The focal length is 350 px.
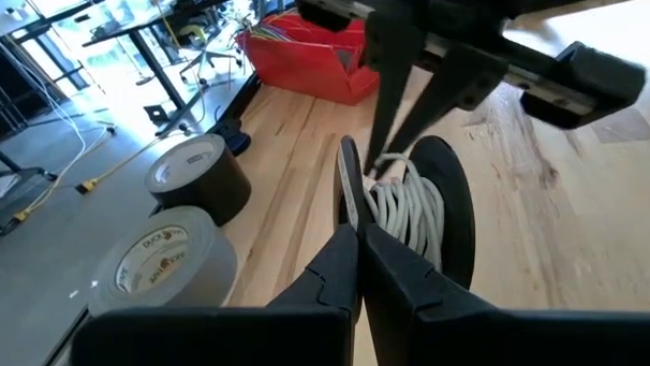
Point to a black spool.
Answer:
[448,215]

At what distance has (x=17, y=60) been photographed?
3450 mm

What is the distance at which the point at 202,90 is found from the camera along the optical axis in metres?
3.203

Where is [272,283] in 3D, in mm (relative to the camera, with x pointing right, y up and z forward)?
(-51, -98, 336)

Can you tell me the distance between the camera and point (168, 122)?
2.871 meters

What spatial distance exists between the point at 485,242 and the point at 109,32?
2.672 m

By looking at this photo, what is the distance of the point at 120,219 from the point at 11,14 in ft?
9.235

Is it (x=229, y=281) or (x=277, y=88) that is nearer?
(x=229, y=281)

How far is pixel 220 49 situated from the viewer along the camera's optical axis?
3.339 meters

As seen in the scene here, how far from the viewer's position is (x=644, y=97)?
37.2 cm

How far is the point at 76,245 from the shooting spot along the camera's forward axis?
1.970 metres

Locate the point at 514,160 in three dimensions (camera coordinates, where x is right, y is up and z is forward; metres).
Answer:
(0.196, 0.023, 0.360)

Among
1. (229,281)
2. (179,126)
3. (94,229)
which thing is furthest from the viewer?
(179,126)

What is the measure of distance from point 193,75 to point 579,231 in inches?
140.12

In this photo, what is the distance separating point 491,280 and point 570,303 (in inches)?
2.04

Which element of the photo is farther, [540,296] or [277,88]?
[277,88]

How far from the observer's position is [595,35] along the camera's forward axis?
486 millimetres

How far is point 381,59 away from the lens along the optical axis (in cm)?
18.2
